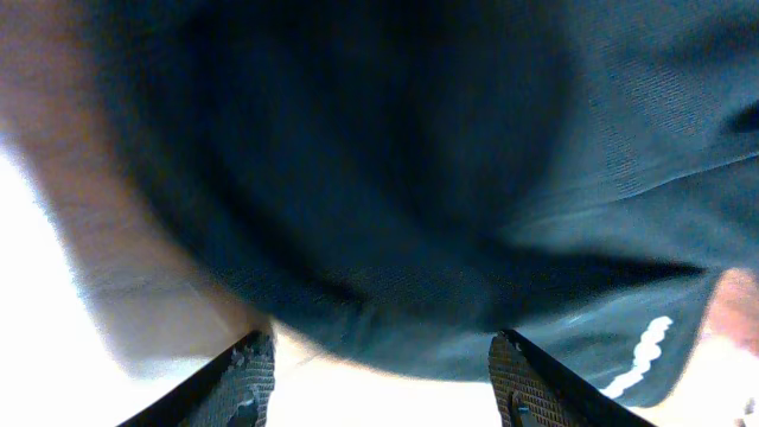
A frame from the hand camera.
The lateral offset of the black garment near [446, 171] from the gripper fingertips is 0.6 in to the right.
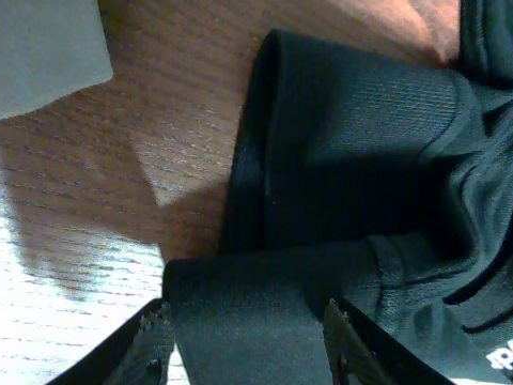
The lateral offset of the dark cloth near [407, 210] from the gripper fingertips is 2.3 in to the right.
